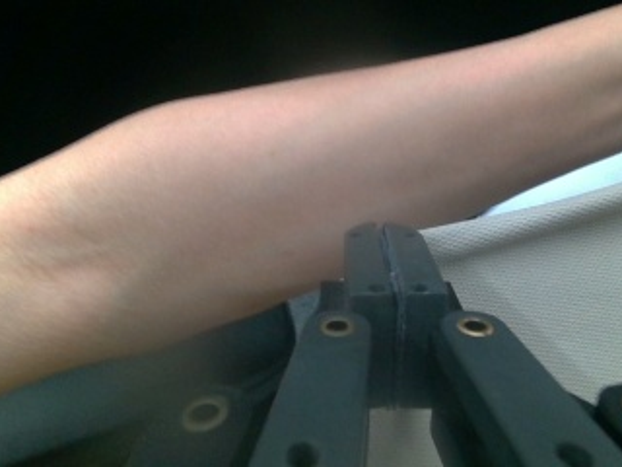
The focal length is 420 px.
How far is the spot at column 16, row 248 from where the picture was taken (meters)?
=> 0.155 meters from the camera.
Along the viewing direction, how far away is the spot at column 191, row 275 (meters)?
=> 0.158 meters or so.
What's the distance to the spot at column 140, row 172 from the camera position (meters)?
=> Close to 0.150 meters.
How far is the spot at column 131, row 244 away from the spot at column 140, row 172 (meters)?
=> Straight line: 0.025 meters.
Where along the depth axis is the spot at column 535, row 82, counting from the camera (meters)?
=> The camera is 0.136 meters from the spot at column 535, row 82.
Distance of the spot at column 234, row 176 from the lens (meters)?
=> Roughly 0.142 meters.
